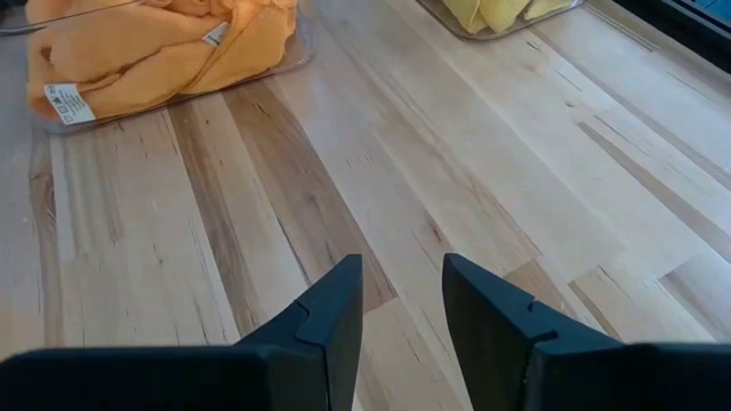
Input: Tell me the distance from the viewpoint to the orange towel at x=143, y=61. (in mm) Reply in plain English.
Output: From the lens, the orange towel at x=143, y=61 is about 267 mm away.
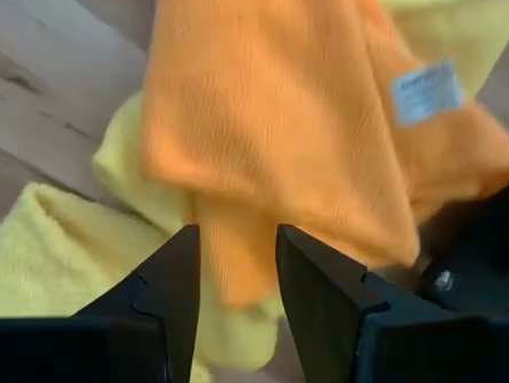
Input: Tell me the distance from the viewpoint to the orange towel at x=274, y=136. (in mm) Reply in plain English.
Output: From the lens, the orange towel at x=274, y=136 is about 154 mm away.
